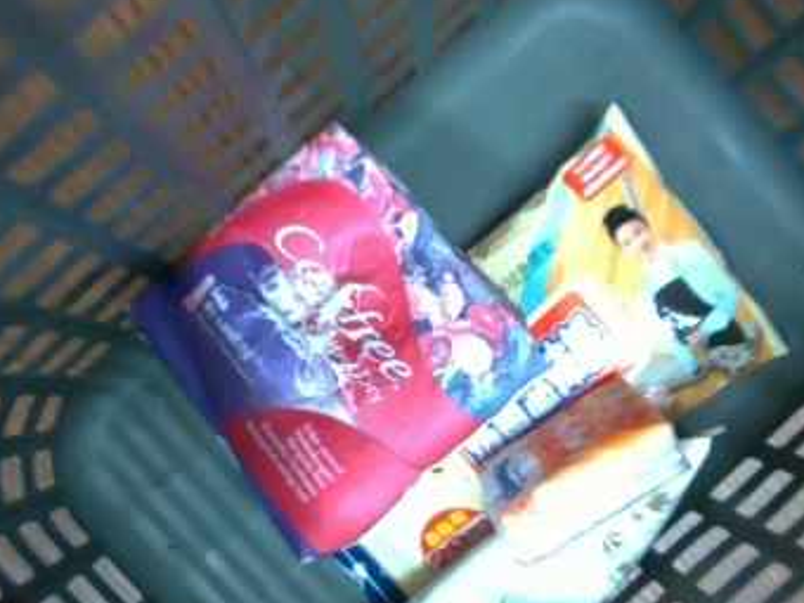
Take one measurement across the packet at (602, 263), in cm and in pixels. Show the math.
True size ~ 11.7 cm
Edges: (549, 187), (700, 402)
Size in the image = sqrt((700 - 549)**2 + (402 - 187)**2) = 263 px
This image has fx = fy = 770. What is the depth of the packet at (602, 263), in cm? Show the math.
Distance = focal length * true size / size in the image = 770 * 11.7 / 263 = 34.3 cm
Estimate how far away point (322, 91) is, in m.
0.286
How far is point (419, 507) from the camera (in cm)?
34.1
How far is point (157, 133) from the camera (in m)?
0.233
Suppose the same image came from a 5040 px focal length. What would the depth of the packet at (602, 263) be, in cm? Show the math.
Distance = focal length * true size / size in the image = 5040 * 11.7 / 263 = 224.2 cm
